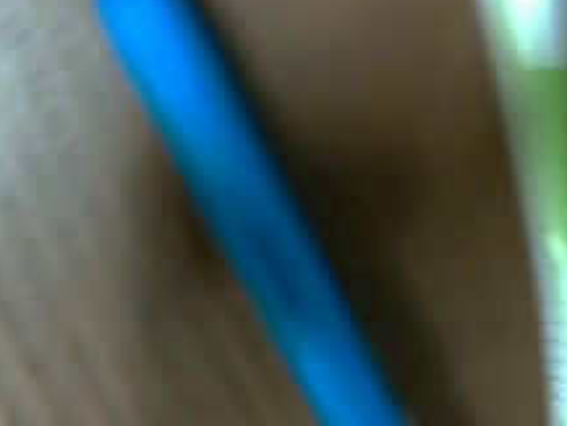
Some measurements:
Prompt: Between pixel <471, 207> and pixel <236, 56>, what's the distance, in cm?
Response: About 4.5 cm

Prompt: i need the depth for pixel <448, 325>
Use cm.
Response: About 14.6 cm

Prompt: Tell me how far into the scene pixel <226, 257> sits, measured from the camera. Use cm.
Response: About 13.9 cm

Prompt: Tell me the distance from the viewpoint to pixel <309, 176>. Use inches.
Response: About 5.4 in

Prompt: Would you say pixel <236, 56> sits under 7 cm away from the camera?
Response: No

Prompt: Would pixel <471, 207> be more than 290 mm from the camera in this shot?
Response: No

